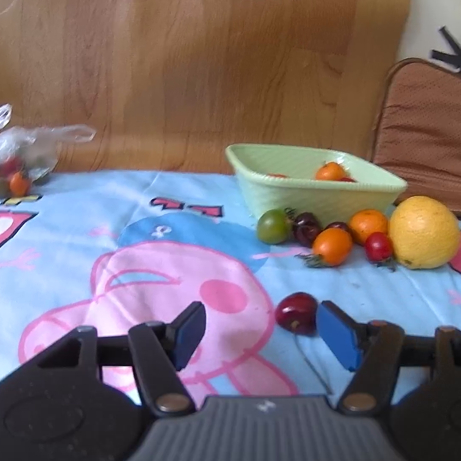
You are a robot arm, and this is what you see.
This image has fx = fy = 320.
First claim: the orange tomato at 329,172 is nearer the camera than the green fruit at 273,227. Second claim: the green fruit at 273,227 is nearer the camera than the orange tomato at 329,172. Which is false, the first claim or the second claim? the first claim
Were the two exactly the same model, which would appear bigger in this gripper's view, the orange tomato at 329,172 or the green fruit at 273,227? the green fruit
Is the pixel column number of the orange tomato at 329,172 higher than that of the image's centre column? yes
